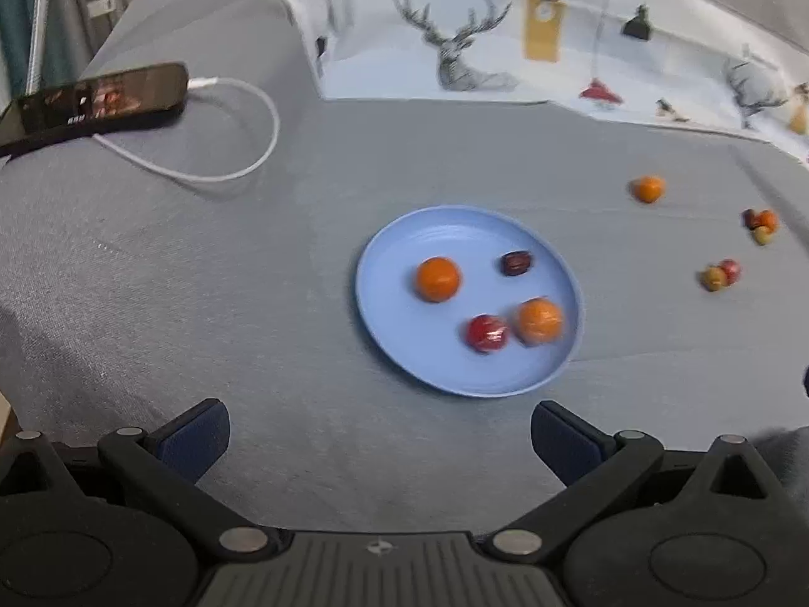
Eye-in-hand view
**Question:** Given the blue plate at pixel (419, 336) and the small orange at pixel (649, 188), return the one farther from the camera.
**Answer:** the small orange

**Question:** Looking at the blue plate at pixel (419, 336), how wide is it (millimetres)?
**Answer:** 197 millimetres

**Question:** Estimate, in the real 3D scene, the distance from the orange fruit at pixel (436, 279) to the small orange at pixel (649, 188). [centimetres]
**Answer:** 33.5 centimetres

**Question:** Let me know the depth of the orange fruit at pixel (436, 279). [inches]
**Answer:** 15.2 inches

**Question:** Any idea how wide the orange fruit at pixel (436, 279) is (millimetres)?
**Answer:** 38 millimetres

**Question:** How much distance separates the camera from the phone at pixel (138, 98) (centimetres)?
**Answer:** 28.2 centimetres

